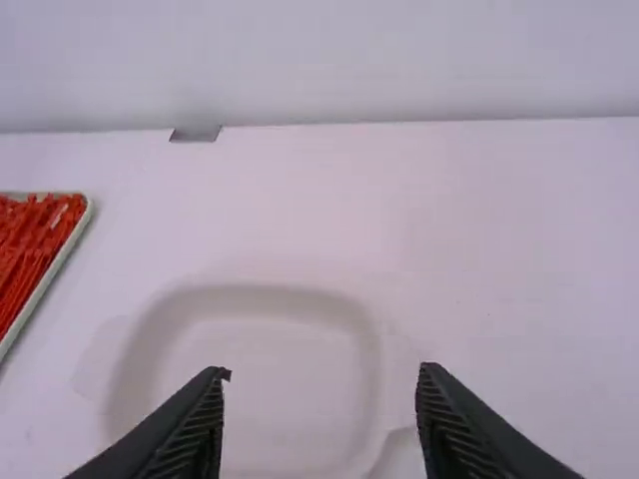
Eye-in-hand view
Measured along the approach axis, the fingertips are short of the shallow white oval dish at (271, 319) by 0.19 m.
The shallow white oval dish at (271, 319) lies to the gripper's left.
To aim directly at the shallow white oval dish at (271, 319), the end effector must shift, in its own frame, down.
